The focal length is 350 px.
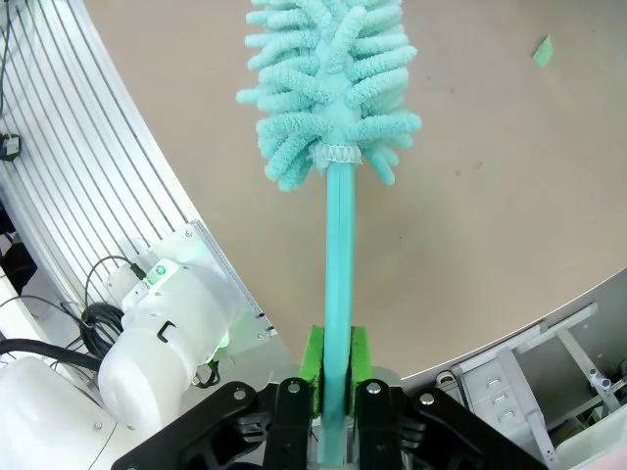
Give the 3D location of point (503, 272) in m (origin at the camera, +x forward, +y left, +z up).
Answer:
(0.371, -0.222, -0.036)

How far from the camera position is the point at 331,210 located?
121mm

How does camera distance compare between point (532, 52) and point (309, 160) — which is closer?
point (309, 160)

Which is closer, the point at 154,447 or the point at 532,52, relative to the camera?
the point at 154,447

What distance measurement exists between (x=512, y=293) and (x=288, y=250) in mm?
276

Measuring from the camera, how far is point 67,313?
0.627 m

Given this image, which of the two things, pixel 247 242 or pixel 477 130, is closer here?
pixel 477 130

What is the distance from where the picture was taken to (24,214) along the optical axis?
1.831ft

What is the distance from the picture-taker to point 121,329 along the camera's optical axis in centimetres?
61.4

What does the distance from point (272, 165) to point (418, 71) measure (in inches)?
9.93

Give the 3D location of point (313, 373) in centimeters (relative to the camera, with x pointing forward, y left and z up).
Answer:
(11.2, 0.0, -4.4)

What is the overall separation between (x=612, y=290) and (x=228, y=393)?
202.2cm

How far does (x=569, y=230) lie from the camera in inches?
13.50

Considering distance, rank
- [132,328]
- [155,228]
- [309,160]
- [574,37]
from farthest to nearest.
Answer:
[155,228] → [132,328] → [574,37] → [309,160]

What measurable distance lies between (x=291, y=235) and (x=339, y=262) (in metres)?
0.258

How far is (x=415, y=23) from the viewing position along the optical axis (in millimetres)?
283

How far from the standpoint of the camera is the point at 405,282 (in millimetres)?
385

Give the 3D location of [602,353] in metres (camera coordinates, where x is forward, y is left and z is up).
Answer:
(1.495, -1.693, -0.657)

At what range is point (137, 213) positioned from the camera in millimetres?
537

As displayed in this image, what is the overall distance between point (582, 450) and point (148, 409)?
1398 millimetres

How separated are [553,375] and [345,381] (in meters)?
2.038

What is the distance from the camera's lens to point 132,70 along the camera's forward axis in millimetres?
321

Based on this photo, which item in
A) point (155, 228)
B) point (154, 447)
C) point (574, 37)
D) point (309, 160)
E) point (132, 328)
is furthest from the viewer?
point (155, 228)
